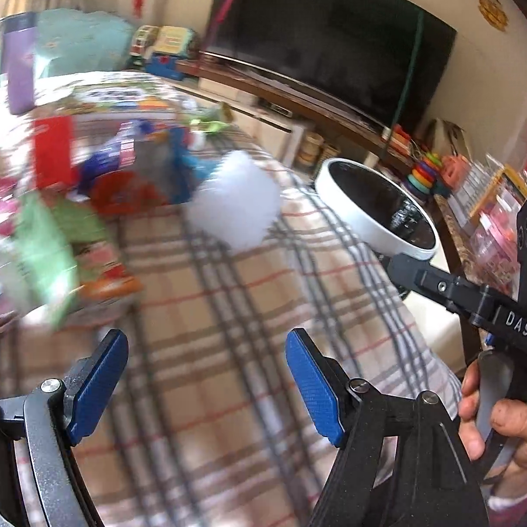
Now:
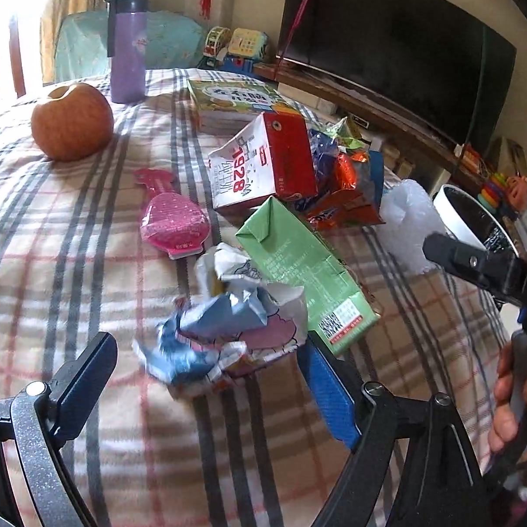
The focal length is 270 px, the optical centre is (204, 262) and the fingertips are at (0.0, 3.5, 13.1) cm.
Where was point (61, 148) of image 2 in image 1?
out of view
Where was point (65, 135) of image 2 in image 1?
out of view
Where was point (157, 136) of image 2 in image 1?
[21, 146]
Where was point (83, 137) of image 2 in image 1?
out of view
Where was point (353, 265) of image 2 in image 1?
[147, 245]
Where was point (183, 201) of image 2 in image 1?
[5, 204]
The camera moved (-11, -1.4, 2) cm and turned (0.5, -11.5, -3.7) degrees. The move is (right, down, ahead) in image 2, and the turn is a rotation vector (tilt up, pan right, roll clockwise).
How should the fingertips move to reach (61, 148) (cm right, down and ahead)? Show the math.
In image 1: out of view, so can't triangulate
Depth ≈ 22.7 cm
Right of the camera ≈ -14.4 cm
Down from the camera ≈ -11.5 cm
Offset = (right, down, depth) - fingertips = (-14.4, -11.5, 22.7) - (0.0, 3.5, 13.1) = (-14.4, -15.0, 9.6) cm
Between the fingers? no
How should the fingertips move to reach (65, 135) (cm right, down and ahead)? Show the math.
In image 1: out of view, so can't triangulate
Depth ≈ 22.0 cm
Right of the camera ≈ -13.7 cm
Down from the camera ≈ -12.5 cm
Offset = (right, down, depth) - fingertips = (-13.7, -12.5, 22.0) - (0.0, 3.5, 13.1) = (-13.7, -16.0, 8.9) cm
Between the fingers? no
